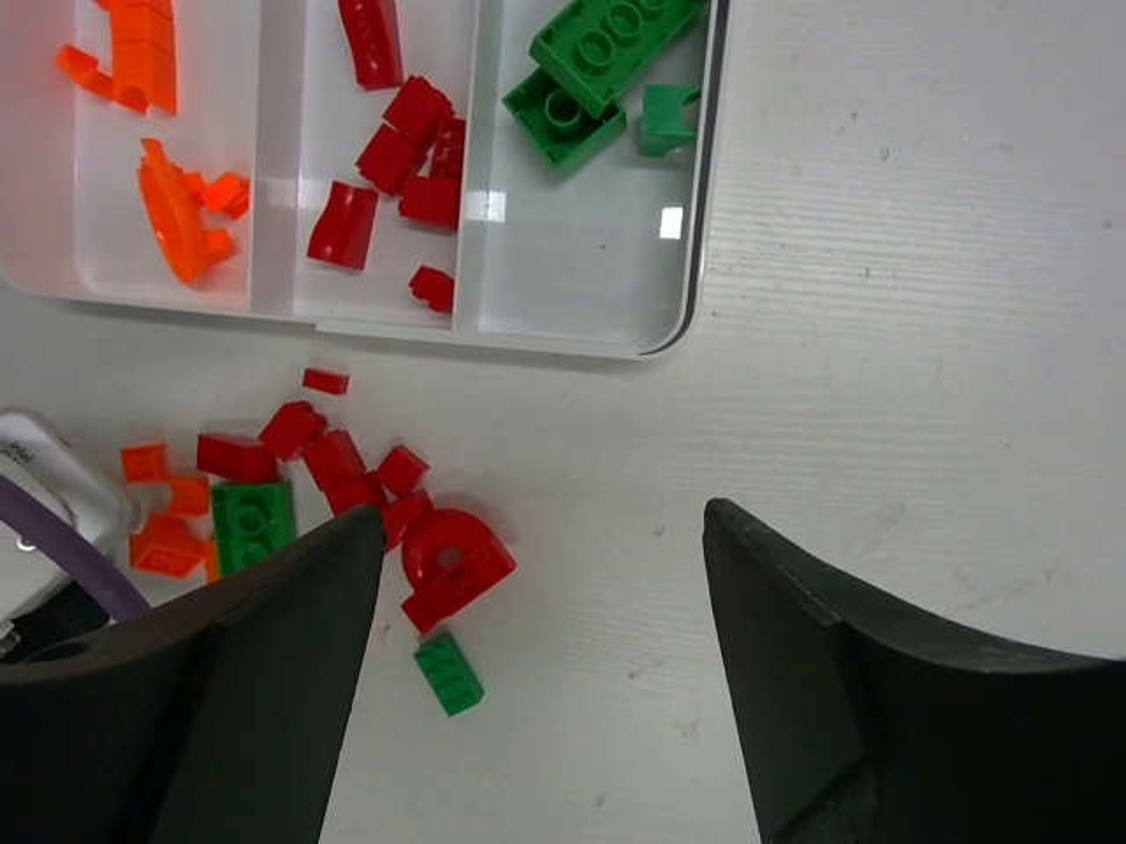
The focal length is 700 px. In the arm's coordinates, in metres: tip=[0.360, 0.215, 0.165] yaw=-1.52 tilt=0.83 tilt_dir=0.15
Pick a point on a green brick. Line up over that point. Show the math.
Green brick: at (569, 136)
Spot straight below the gripper: (593, 457)
Gap right in the image ≈ -0.004 m
Gap up in the image ≈ 0.119 m
Image right, in the arm's axes = (cos(yaw), sin(yaw)) = (cos(-1.52), sin(-1.52)) = (0.051, -0.999)
Image up, in the arm's axes = (-sin(yaw), cos(yaw)) = (0.999, 0.051)
Move = gap right × image right + gap up × image up = -0.004 × (0.051, -0.999) + 0.119 × (0.999, 0.051) = (0.119, 0.010) m
Goal = tip + move = (0.360, 0.215) + (0.119, 0.010) = (0.479, 0.225) m
Length of the move = √(0.119² + 0.010²) = 0.119 m
Lined up to begin with (within 0.02 m)? 0.119 ≥ 0.02, so no
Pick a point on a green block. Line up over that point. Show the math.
Green block: at (440, 658)
Spot straight below the gripper: (593, 457)
Gap right in the image ≈ -0.065 m
Gap up in the image ≈ -0.085 m
Image right, in the arm's axes = (cos(yaw), sin(yaw)) = (cos(-1.52), sin(-1.52)) = (0.051, -0.999)
Image up, in the arm's axes = (-sin(yaw), cos(yaw)) = (0.999, 0.051)
Move = gap right × image right + gap up × image up = -0.065 × (0.051, -0.999) + (-0.085) × (0.999, 0.051) = (-0.088, 0.061) m
Goal = tip + move = (0.360, 0.215) + (-0.088, 0.061) = (0.272, 0.276) m
Length of the move = √((-0.088)² + 0.061²) = 0.107 m
Lined up to begin with (within 0.02 m)? 0.107 ≥ 0.02, so no
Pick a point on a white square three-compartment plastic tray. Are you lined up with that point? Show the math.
White square three-compartment plastic tray: at (584, 262)
Spot straight below the gripper: (593, 457)
Gap right in the image ≈ -0.001 m
Gap up in the image ≈ 0.077 m
Image right, in the arm's axes = (cos(yaw), sin(yaw)) = (cos(-1.52), sin(-1.52)) = (0.051, -0.999)
Image up, in the arm's axes = (-sin(yaw), cos(yaw)) = (0.999, 0.051)
Move = gap right × image right + gap up × image up = -0.001 × (0.051, -0.999) + 0.077 × (0.999, 0.051) = (0.077, 0.005) m
Goal = tip + move = (0.360, 0.215) + (0.077, 0.005) = (0.437, 0.220) m
Length of the move = √(0.077² + 0.005²) = 0.077 m
Lined up (within 0.02 m)? 0.077 ≥ 0.02, so no
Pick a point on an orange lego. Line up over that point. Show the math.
Orange lego: at (166, 549)
Spot straight below the gripper: (593, 457)
Gap right in the image ≈ -0.185 m
Gap up in the image ≈ -0.039 m
Image right, in the arm's axes = (cos(yaw), sin(yaw)) = (cos(-1.52), sin(-1.52)) = (0.051, -0.999)
Image up, in the arm's axes = (-sin(yaw), cos(yaw)) = (0.999, 0.051)
Move = gap right × image right + gap up × image up = -0.185 × (0.051, -0.999) + (-0.039) × (0.999, 0.051) = (-0.048, 0.183) m
Goal = tip + move = (0.360, 0.215) + (-0.048, 0.183) = (0.312, 0.398) m
Length of the move = √((-0.048)² + 0.183²) = 0.189 m
Lined up to begin with (within 0.02 m)? 0.189 ≥ 0.02, so no
